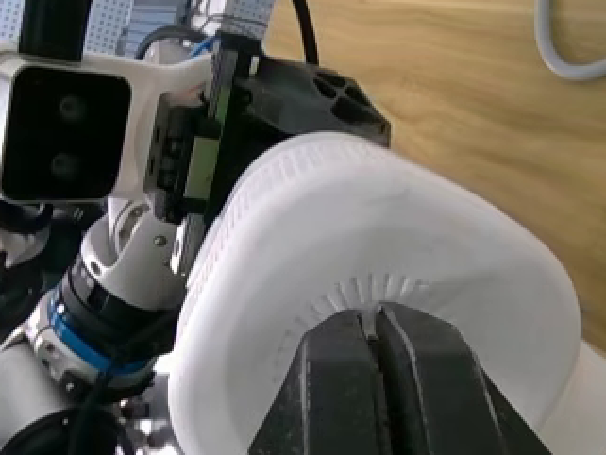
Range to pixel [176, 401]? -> about 11.3 cm
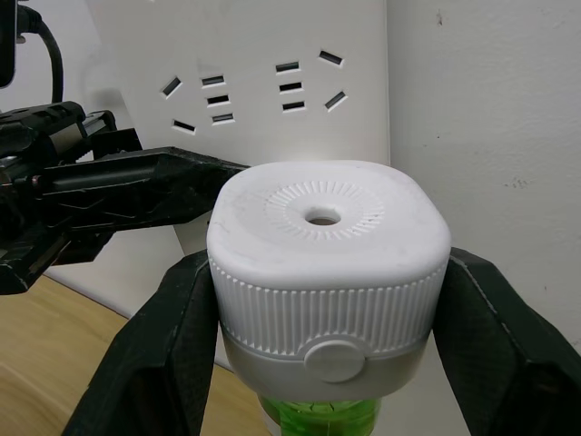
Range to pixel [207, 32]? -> about 11.2 cm
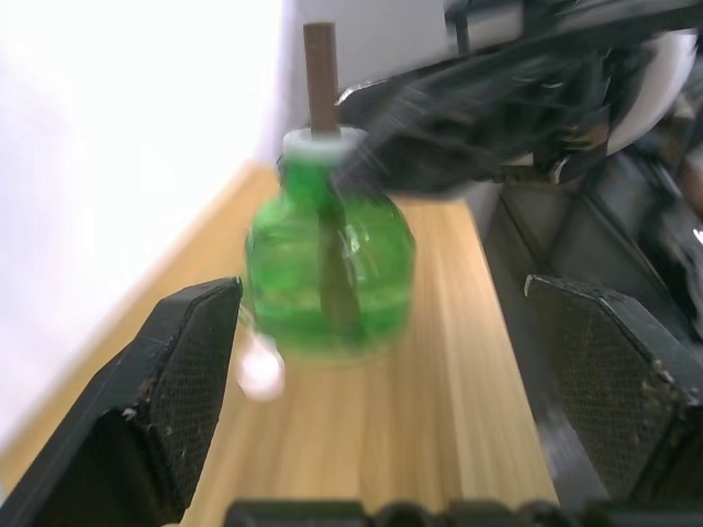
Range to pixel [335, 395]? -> about 27.0 cm
